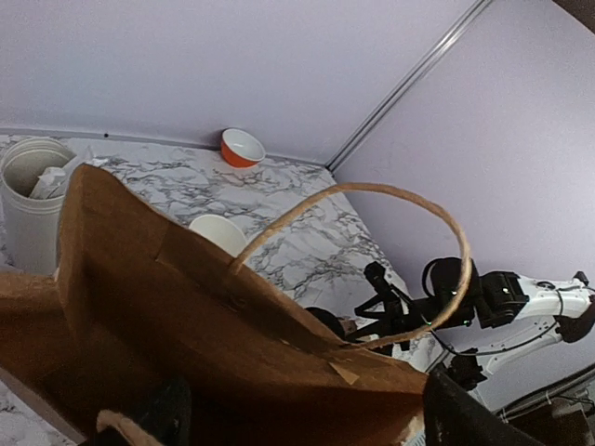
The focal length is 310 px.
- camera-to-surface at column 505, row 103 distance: 0.71m.
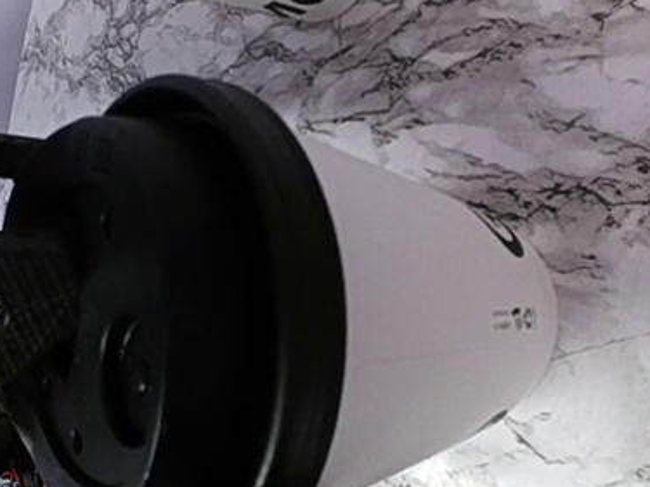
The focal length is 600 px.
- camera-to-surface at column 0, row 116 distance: 0.63m.
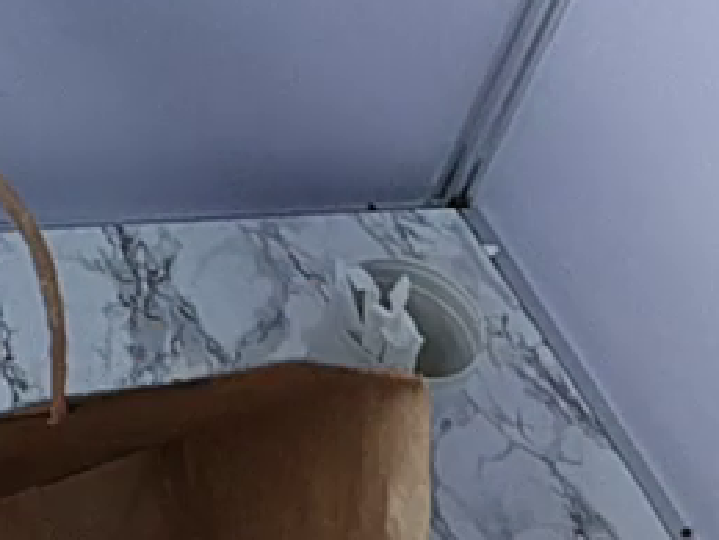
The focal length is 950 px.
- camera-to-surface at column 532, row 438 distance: 0.78m.
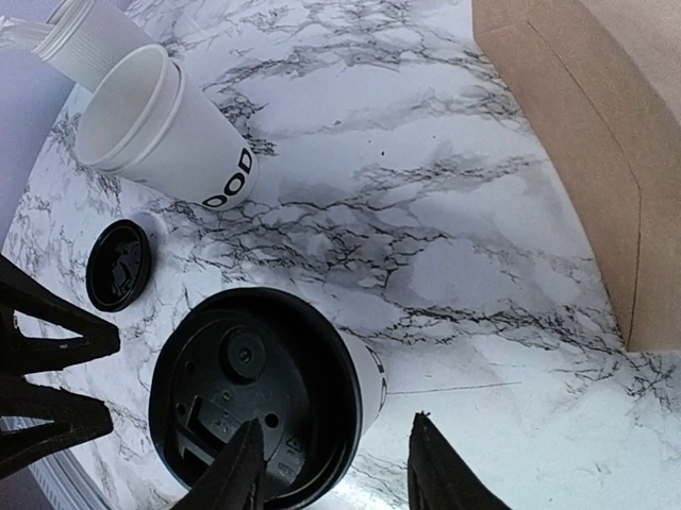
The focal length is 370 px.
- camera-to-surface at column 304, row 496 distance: 0.10m.
